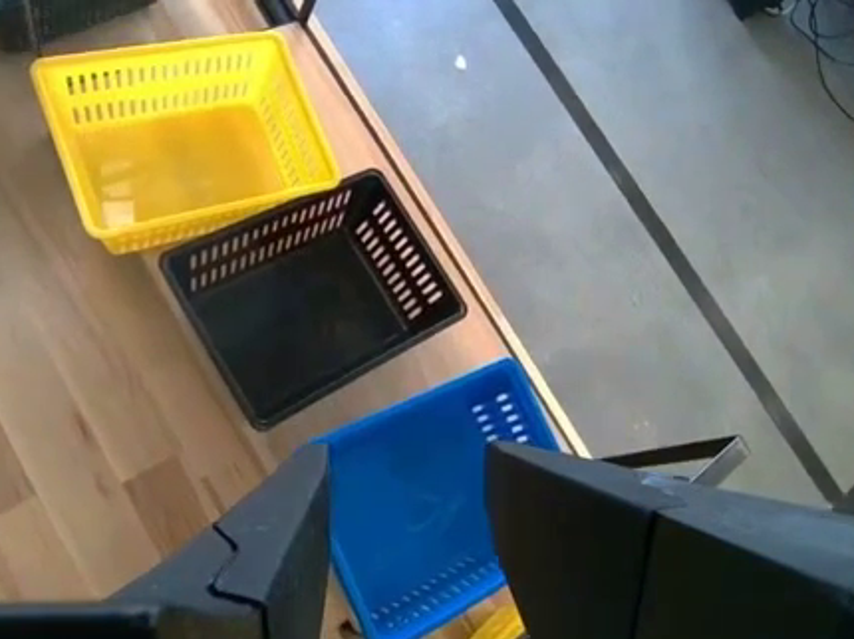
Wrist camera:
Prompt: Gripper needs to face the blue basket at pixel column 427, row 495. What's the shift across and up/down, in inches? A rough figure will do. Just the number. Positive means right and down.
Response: (+1, +7)

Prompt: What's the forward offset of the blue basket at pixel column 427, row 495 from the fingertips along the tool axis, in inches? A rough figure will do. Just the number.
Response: 11

